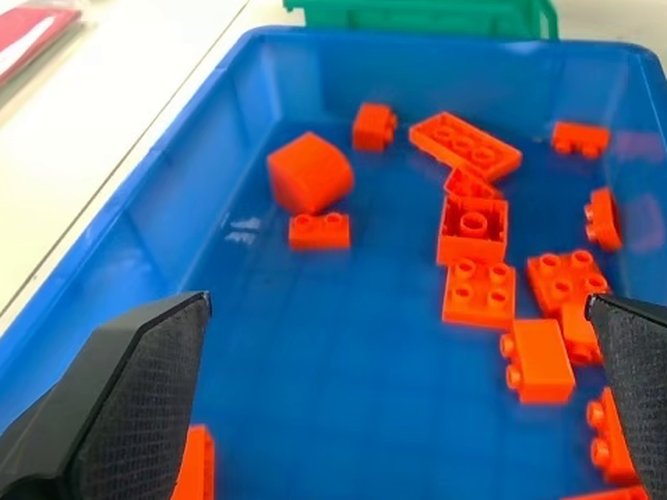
Operator: Depth reading at the point at (x=650, y=148)?
[1] 24.0 cm
[2] 11.4 cm
Robot: 1
Operator: camera to the point at (x=324, y=444) distance pls
[1] 20.7 cm
[2] 41.3 cm
Robot: 1
Operator: Taking the point at (x=83, y=314) as the closer one, how much farther is the point at (x=662, y=16)?
[1] 42.1 cm
[2] 26.6 cm
Robot: 2
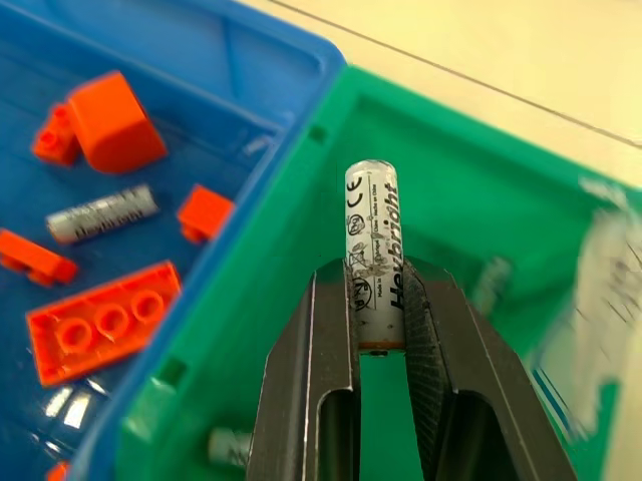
Operator: Depth reading at the point at (x=78, y=355)?
[1] 4.1 cm
[2] 15.7 cm
[3] 8.0 cm
Robot: 2
Operator: camera to the point at (x=452, y=291) distance pls
[1] 7.4 cm
[2] 12.1 cm
Robot: 1
Operator: Taking the point at (x=416, y=392) as the closer one, how much farther is the point at (x=81, y=94)?
[1] 22.1 cm
[2] 44.8 cm
[3] 5.4 cm
[4] 10.9 cm
Robot: 4
